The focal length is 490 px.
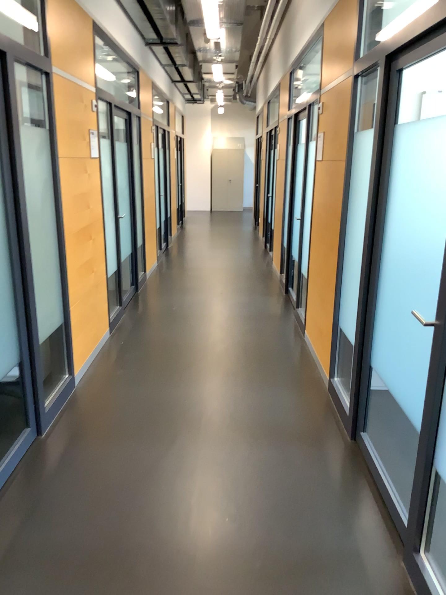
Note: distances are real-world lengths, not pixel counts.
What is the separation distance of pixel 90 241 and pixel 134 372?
1.09m

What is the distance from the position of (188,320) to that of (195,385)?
1490mm

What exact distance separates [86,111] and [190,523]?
3.00 metres

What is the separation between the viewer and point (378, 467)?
96.1 inches

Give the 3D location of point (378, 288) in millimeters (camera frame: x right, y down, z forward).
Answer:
(788, -14, 2484)

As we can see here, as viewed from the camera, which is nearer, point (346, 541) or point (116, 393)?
point (346, 541)

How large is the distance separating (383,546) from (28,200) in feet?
8.07

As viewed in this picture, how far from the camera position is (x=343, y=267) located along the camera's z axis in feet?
10.4

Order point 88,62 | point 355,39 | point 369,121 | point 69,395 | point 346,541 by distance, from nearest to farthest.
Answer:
1. point 346,541
2. point 369,121
3. point 355,39
4. point 69,395
5. point 88,62

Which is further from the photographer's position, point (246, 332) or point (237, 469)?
point (246, 332)

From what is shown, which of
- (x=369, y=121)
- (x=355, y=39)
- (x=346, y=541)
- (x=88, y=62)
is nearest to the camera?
(x=346, y=541)

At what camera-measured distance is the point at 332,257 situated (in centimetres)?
341

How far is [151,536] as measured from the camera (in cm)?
212

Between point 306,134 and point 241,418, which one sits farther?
point 306,134

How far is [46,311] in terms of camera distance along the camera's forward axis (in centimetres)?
307

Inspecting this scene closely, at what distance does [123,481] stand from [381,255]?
1712mm

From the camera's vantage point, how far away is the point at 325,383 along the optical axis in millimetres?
3562

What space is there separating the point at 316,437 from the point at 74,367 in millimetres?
1847

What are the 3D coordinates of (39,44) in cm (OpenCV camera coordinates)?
(-108, -145, 291)

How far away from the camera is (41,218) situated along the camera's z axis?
3012mm

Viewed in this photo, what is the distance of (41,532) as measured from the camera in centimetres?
215

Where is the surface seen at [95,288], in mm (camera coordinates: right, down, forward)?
(-1036, -22, 4031)

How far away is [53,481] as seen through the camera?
97.6 inches
